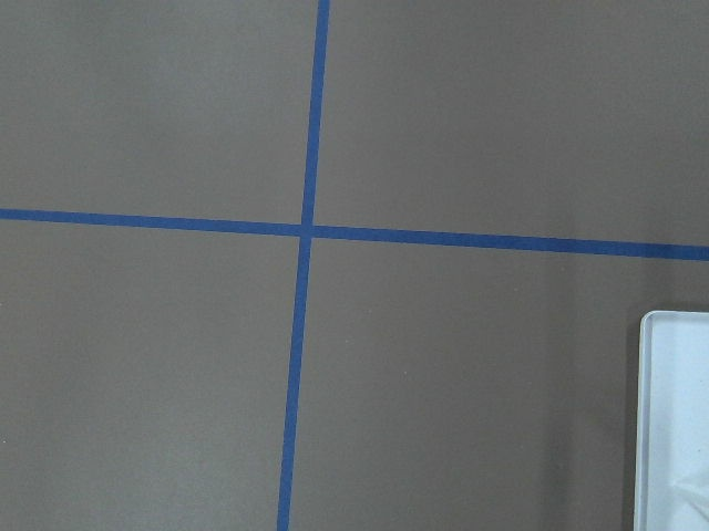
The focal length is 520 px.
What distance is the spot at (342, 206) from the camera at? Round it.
about 42 cm
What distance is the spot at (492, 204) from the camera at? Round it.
about 39 cm
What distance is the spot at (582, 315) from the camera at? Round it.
about 37 cm
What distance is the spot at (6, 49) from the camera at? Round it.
about 50 cm
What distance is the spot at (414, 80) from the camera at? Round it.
about 41 cm
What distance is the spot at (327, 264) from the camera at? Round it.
about 42 cm
